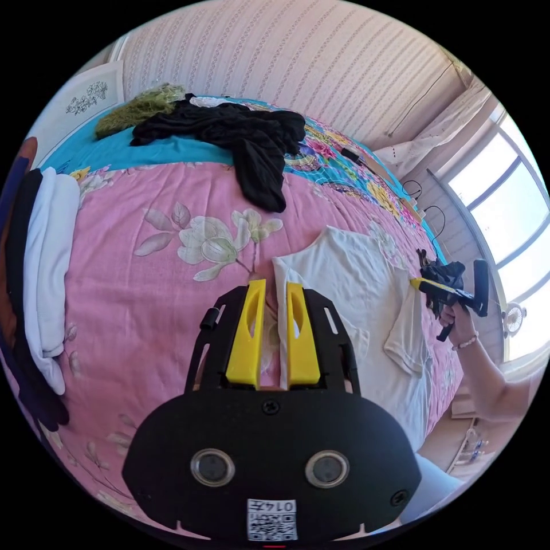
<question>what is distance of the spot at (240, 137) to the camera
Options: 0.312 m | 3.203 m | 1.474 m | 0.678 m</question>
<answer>0.312 m</answer>
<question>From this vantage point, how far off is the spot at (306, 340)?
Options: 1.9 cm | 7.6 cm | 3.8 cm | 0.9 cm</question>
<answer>7.6 cm</answer>
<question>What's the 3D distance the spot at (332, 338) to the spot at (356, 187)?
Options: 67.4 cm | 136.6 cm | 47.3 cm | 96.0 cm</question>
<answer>67.4 cm</answer>
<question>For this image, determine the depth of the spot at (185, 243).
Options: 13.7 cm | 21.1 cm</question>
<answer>21.1 cm</answer>
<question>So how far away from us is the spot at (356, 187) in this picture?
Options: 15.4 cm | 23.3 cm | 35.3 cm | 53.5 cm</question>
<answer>53.5 cm</answer>
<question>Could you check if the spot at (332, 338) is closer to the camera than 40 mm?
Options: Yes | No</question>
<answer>No</answer>
